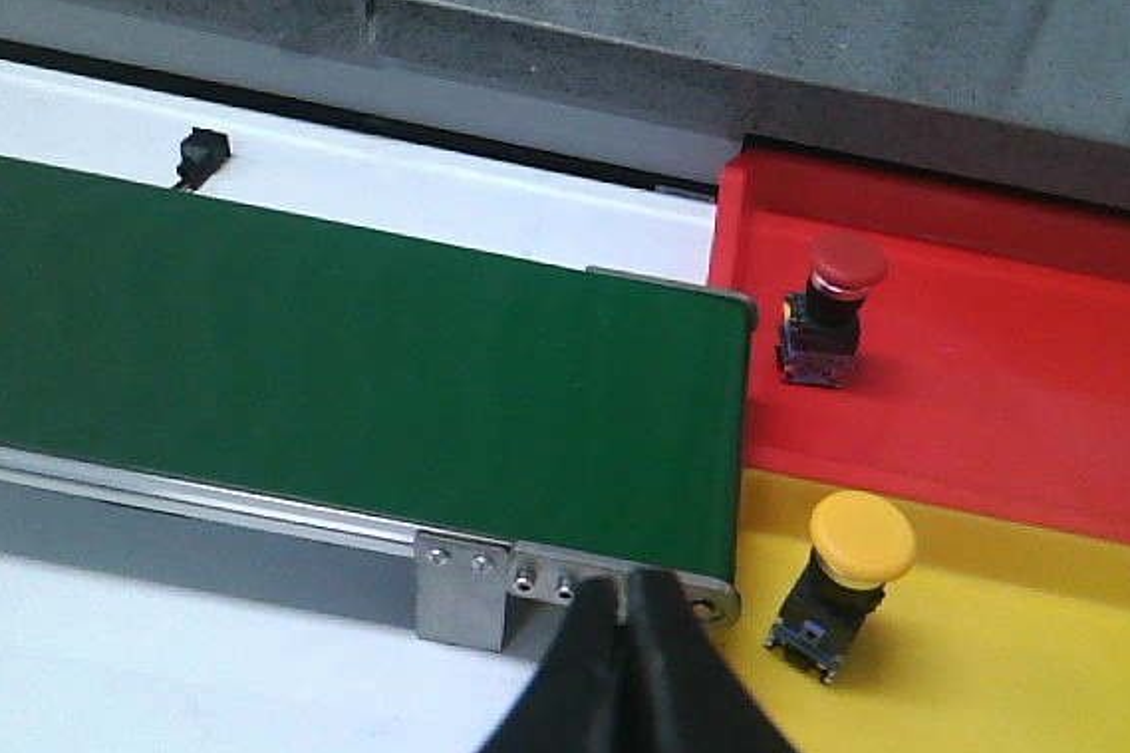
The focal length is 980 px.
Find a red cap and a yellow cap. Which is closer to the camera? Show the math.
Red cap: at (848, 263), depth ≈ 45.5 cm
Yellow cap: at (860, 535), depth ≈ 34.5 cm
Depths: 34.5 < 45.5
Answer: yellow cap
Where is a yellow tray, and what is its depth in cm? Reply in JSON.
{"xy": [1041, 710], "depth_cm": 39.1}
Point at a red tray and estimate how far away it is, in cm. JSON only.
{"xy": [1059, 376], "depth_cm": 53.4}
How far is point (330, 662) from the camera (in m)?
0.369
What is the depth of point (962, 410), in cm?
50.5
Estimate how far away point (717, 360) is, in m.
0.408
